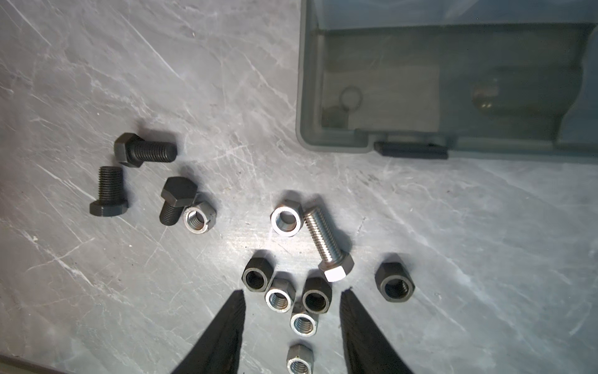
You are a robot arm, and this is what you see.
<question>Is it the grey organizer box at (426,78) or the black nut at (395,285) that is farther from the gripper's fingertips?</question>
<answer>The grey organizer box</answer>
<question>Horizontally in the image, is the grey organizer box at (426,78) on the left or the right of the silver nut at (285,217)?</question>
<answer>Right</answer>
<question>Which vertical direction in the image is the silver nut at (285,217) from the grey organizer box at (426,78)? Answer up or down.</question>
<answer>Down</answer>
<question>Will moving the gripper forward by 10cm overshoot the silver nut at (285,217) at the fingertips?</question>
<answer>Yes</answer>
